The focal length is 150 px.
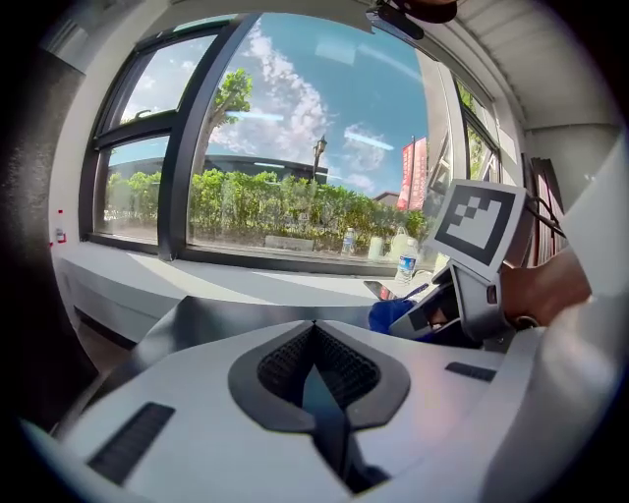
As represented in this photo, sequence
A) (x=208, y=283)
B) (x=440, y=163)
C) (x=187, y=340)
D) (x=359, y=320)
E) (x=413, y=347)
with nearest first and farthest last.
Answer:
(x=413, y=347) → (x=187, y=340) → (x=359, y=320) → (x=208, y=283) → (x=440, y=163)

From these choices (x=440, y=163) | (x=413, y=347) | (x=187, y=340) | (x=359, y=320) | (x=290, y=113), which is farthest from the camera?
(x=440, y=163)

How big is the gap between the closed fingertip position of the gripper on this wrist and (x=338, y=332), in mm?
23

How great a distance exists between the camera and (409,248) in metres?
0.506

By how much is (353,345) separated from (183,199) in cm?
82.0

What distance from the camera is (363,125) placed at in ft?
2.148

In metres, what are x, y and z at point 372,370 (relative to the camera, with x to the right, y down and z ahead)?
(0.027, 0.055, 0.053)

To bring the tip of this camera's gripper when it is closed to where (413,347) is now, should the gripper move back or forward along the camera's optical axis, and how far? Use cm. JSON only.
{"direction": "back", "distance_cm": 4.7}

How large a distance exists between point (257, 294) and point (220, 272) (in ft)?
0.703

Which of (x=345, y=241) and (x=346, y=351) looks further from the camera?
(x=345, y=241)

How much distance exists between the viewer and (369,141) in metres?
0.685

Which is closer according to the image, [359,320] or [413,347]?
[413,347]

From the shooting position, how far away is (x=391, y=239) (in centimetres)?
84.8

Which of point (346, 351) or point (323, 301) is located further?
point (323, 301)

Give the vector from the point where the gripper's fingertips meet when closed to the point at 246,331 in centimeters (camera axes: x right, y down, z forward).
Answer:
(-9.1, 5.0, 5.2)

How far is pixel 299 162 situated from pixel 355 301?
0.648 m

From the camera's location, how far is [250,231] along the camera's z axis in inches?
26.76

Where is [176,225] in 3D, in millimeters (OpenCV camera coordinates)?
(-606, -104, 517)

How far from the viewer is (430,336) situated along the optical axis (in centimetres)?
10.9

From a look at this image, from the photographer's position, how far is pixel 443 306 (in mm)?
104

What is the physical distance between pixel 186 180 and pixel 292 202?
0.519 metres

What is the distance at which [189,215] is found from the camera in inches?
23.32

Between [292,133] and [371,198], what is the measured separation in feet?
1.732

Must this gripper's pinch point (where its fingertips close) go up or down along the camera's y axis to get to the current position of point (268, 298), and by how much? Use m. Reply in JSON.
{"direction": "down", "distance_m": 0.093}

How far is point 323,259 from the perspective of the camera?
2.408ft

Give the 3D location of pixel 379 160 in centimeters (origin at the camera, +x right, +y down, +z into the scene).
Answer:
(37.2, -49.6, 72.2)

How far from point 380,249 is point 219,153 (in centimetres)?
100.0
